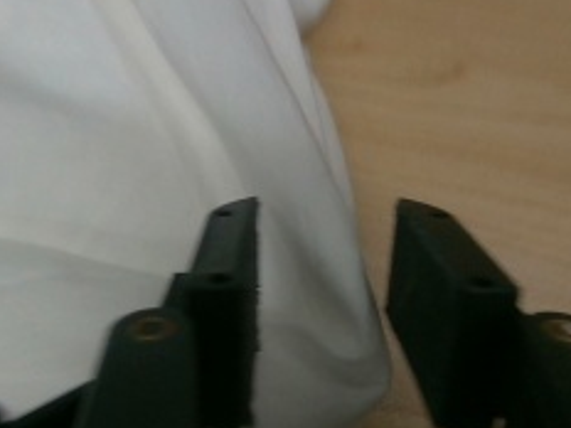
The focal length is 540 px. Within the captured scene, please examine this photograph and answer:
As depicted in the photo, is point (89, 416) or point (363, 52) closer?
point (89, 416)

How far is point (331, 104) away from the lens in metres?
0.167

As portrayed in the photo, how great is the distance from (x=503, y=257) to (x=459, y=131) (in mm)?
42

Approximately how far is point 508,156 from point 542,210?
1.9 centimetres

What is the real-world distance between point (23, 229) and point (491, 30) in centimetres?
16.1

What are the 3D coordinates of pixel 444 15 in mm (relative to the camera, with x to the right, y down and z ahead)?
(55, -69, 188)

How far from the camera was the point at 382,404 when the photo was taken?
106 mm

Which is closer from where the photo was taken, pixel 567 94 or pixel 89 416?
pixel 89 416

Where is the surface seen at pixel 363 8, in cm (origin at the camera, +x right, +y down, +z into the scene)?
(2.7, -7.1, 18.7)

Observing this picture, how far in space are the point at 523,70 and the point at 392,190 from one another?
67 millimetres

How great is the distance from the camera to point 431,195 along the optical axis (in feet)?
0.506

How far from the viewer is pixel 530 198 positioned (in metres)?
0.156

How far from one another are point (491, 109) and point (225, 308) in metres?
0.128

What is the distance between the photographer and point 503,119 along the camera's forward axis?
0.552 feet

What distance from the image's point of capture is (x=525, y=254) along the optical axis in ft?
0.484

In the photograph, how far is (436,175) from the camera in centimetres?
15.8

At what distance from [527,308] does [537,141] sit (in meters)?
0.055

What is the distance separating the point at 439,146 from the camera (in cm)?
16.2

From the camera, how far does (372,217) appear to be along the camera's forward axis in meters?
0.146

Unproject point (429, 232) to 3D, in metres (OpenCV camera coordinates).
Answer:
(0.024, 0.003, 0.090)
